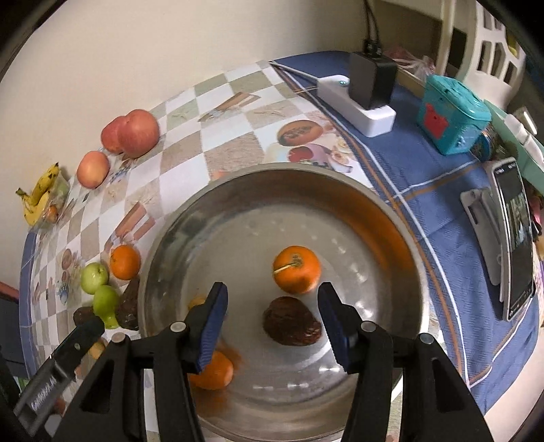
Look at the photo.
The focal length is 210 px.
Which one's further back, the black adapter located at <364, 92> or the steel bowl located at <401, 245>?

black adapter

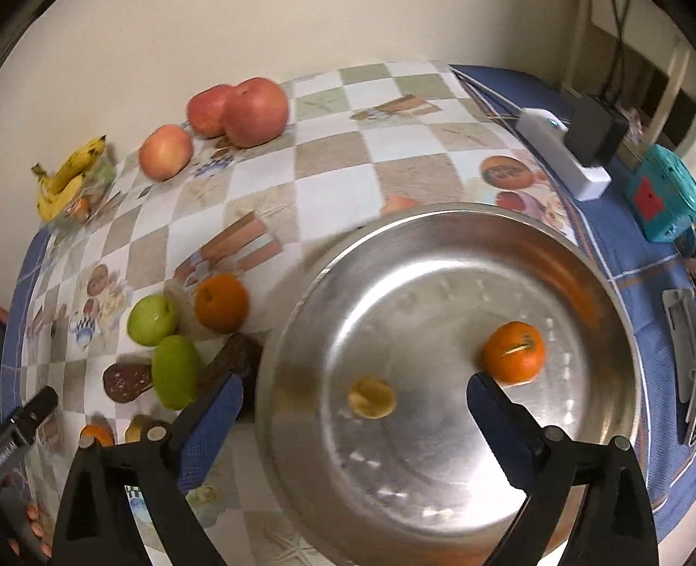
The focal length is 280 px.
Which one's further back, the steel bowl located at <446, 499> or the white power strip located at <565, 149>?

white power strip

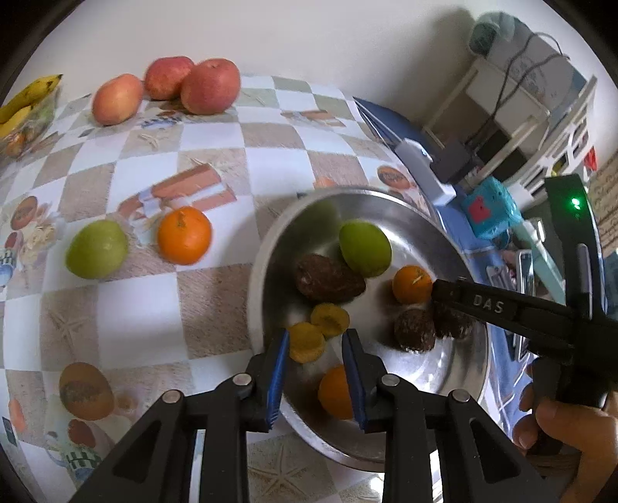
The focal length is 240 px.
Which one's further back, the spot at <204, 207> or the table located at <135, 310>?

spot at <204, 207>

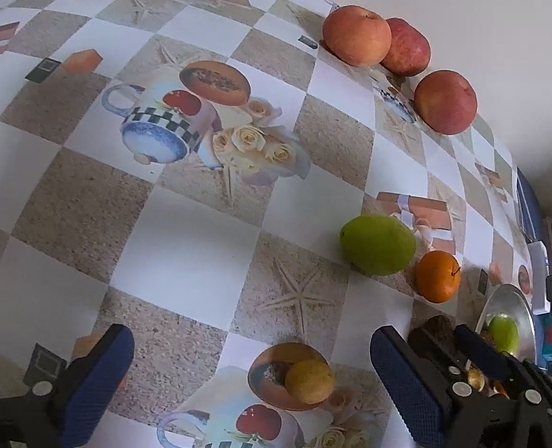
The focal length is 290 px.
Which one's further back, the spot at <458, 177> or the small yellow fruit located at <309, 381>?

spot at <458, 177>

